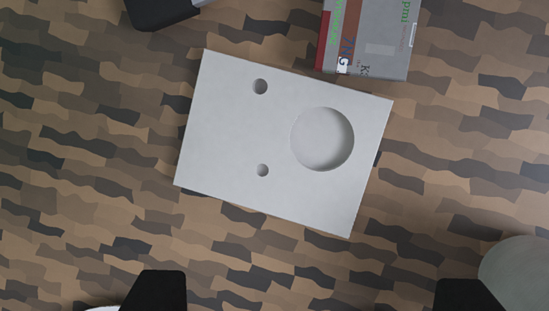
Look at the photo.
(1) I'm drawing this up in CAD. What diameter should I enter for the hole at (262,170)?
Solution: 8mm
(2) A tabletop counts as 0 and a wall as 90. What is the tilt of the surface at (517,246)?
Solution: 83 degrees
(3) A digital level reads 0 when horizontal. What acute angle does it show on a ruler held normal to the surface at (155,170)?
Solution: 90 degrees
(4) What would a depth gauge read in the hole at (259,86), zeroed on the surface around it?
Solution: 8mm
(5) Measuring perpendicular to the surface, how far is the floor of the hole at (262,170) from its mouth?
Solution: 5mm
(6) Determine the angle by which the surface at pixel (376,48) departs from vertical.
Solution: 90 degrees
